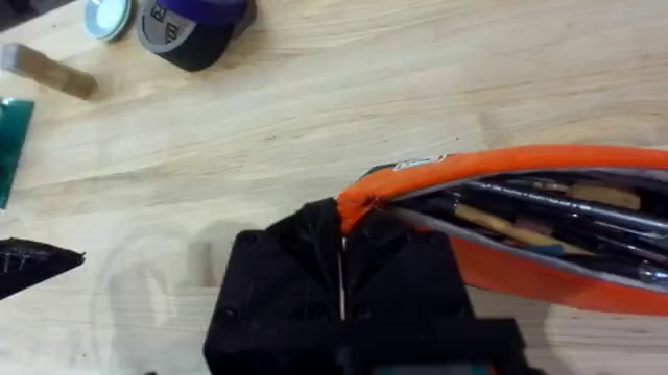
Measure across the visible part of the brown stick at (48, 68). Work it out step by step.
True size ≈ 3.4 cm
Edge pixels: (42, 85), (52, 59)
Size in the image = √((52 − 42)² + (85 − 59)²) = 28 px
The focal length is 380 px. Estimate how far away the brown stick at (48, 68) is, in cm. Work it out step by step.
Distance from the camera = focal length × true size ÷ size in the image = 380 × 3.4 ÷ 28 = 46.1 cm
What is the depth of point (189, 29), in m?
0.385
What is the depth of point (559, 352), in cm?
26.6
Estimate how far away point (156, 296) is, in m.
0.414
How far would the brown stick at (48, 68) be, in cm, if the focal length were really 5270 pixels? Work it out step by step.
Distance from the camera = focal length × true size ÷ size in the image = 5270 × 3.4 ÷ 28 = 639.9 cm
